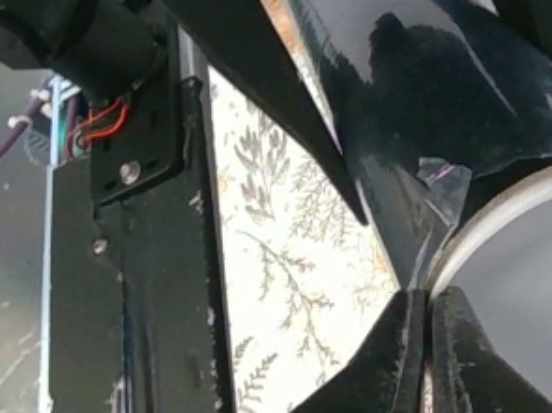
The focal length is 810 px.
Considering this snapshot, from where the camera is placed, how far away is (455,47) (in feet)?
0.645

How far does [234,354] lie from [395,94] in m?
0.279

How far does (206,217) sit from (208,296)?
5.2 centimetres

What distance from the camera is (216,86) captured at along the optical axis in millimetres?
540

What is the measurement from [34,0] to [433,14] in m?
0.326

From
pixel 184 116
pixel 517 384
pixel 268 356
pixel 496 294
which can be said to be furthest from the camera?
pixel 184 116

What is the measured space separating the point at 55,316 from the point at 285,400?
0.614ft

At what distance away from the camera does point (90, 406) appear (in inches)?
19.29

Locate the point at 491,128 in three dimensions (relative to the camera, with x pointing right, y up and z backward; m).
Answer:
(0.044, 0.016, -0.159)

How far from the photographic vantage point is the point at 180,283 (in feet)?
1.604

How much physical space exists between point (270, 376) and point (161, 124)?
0.632 feet

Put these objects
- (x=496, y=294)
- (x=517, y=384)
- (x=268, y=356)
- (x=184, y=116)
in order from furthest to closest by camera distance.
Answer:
(x=184, y=116)
(x=268, y=356)
(x=496, y=294)
(x=517, y=384)

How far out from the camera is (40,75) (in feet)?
2.156

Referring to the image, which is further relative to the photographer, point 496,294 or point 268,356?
point 268,356

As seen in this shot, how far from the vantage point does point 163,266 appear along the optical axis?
502 millimetres

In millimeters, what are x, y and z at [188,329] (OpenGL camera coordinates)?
(-47, -69, -472)

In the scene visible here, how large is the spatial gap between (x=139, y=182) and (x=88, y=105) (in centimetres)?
9.7

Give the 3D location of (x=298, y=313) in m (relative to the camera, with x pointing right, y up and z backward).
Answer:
(0.013, -0.056, -0.434)

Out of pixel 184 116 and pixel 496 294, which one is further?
pixel 184 116

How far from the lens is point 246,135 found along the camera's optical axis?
50.7 centimetres

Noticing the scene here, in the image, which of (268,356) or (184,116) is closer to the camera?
(268,356)

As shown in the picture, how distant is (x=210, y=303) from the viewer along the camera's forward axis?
18.54 inches

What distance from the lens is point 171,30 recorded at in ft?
1.865
